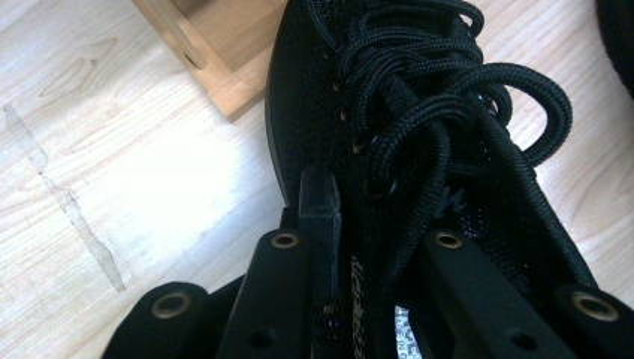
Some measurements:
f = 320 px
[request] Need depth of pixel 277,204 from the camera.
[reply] 183 mm
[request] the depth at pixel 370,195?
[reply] 86 mm
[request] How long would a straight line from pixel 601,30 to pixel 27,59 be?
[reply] 368 mm
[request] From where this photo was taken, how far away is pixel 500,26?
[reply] 199 mm
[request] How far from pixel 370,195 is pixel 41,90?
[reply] 241 mm
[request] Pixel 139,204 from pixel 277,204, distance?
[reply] 82 mm
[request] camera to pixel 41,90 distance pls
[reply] 212 mm
